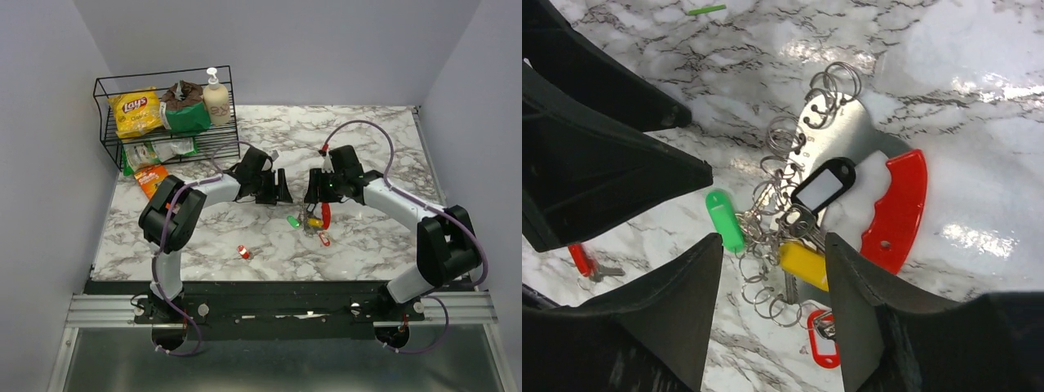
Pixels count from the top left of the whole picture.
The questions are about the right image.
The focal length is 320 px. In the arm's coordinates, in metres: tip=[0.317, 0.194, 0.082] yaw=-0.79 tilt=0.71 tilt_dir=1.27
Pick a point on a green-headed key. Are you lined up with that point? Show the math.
Green-headed key: pixel (723, 219)
Where the gripper would land, going straight down: (811, 205)
Offset right in the image ≈ -0.066 m
Offset up in the image ≈ -0.017 m
Image right, in the arm's axes = (cos(yaw), sin(yaw)) = (cos(-0.79), sin(-0.79)) = (0.704, -0.710)
Image up, in the arm's axes = (-sin(yaw), cos(yaw)) = (0.710, 0.704)
Move = offset right × image right + offset up × image up = -0.066 × (0.704, -0.710) + (-0.017) × (0.710, 0.704) = (-0.059, 0.035) m
Goal = tip + move = (0.317, 0.194) + (-0.059, 0.035) = (0.258, 0.229) m
Length of the move = √((-0.059)² + 0.035²) = 0.069 m
Lined up (within 0.02 m)? 0.069 ≥ 0.02, so no
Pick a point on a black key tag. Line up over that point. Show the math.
Black key tag: pixel (823, 186)
Where the gripper would land, going straight down: (811, 205)
Offset right in the image ≈ 0.008 m
Offset up in the image ≈ 0.014 m
Image right, in the arm's axes = (cos(yaw), sin(yaw)) = (cos(-0.79), sin(-0.79)) = (0.704, -0.710)
Image up, in the arm's axes = (-sin(yaw), cos(yaw)) = (0.710, 0.704)
Move = offset right × image right + offset up × image up = 0.008 × (0.704, -0.710) + 0.014 × (0.710, 0.704) = (0.016, 0.004) m
Goal = tip + move = (0.317, 0.194) + (0.016, 0.004) = (0.333, 0.198) m
Length of the move = √(0.016² + 0.004²) = 0.016 m
Lined up to begin with (within 0.02 m)? 0.016 < 0.02, so yes
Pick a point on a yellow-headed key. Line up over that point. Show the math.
Yellow-headed key: pixel (803, 264)
Where the gripper would land, going straight down: (811, 205)
Offset right in the image ≈ -0.004 m
Offset up in the image ≈ -0.041 m
Image right, in the arm's axes = (cos(yaw), sin(yaw)) = (cos(-0.79), sin(-0.79)) = (0.704, -0.710)
Image up, in the arm's axes = (-sin(yaw), cos(yaw)) = (0.710, 0.704)
Move = offset right × image right + offset up × image up = -0.004 × (0.704, -0.710) + (-0.041) × (0.710, 0.704) = (-0.032, -0.026) m
Goal = tip + move = (0.317, 0.194) + (-0.032, -0.026) = (0.285, 0.168) m
Length of the move = √((-0.032)² + (-0.026)²) = 0.041 m
Lined up to begin with (within 0.02 m)? 0.041 ≥ 0.02, so no
